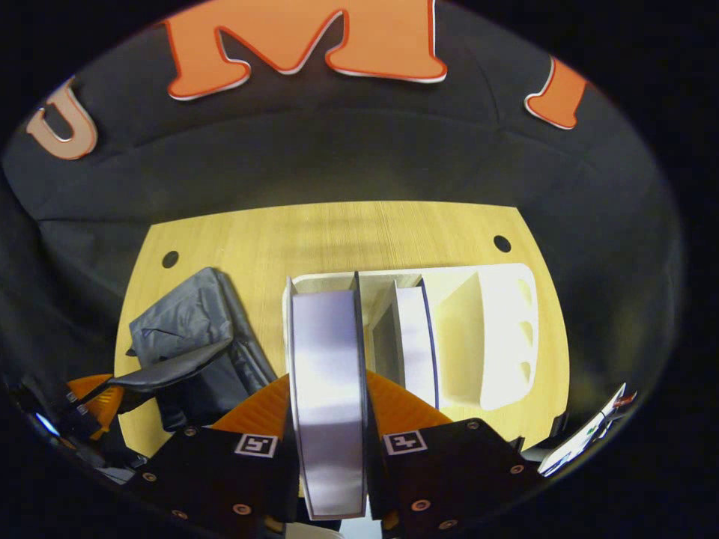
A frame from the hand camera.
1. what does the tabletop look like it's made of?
light wood or wood laminate
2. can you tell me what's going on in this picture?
a gripper with orange fingers is holding a thick book-like object with a pale edge over a white rack on a wooden-looking table, with a folded black item to the left and dark fabric with big orange letters behind.
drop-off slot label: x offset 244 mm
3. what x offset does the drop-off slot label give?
244 mm
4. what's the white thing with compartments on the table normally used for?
holding things upright, like books or files
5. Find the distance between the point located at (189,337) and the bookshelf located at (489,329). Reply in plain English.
~49.0 cm
